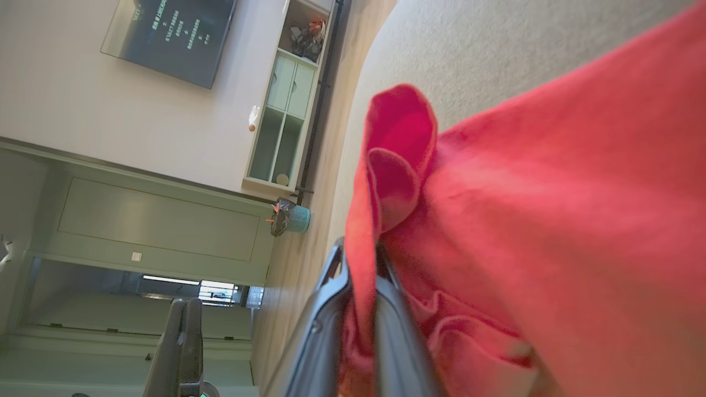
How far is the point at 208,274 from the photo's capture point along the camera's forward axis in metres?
3.03

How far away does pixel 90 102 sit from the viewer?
1.84 m

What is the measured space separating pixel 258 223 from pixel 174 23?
1.96 m

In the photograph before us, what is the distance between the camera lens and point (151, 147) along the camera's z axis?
78.56 inches

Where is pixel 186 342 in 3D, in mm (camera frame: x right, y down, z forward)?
(-140, 103, 226)

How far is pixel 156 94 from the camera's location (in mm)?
1984

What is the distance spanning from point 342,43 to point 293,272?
6.310 feet

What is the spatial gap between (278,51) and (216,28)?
0.56m

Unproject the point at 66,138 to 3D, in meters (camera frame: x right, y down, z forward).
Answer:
(-2.000, -0.578, 1.807)

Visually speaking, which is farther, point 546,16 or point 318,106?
point 318,106

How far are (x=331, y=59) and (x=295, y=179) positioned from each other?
1225 millimetres

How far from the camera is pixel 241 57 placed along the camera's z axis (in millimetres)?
2201

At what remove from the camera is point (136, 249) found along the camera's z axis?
276.9cm

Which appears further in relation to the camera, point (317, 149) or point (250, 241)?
point (250, 241)

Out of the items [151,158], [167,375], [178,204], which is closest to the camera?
[167,375]

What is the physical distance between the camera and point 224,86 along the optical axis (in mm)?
2154

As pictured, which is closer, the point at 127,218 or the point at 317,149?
the point at 317,149

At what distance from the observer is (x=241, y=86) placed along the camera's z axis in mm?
2198

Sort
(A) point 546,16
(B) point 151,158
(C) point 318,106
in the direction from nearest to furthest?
(A) point 546,16
(B) point 151,158
(C) point 318,106

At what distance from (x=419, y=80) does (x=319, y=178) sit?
6.130 feet

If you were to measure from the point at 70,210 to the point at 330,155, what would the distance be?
265.7 cm

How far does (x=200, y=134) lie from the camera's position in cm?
210.4

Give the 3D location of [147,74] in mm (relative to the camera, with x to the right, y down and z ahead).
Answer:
(-1522, -1083, 1958)
